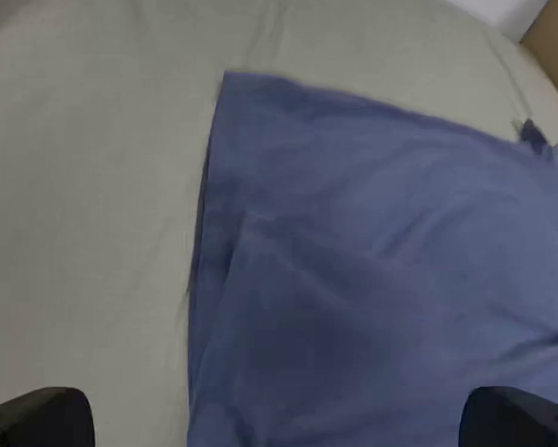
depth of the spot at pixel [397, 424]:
0.189 m
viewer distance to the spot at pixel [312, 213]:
0.258 m
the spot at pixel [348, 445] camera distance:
0.176 m
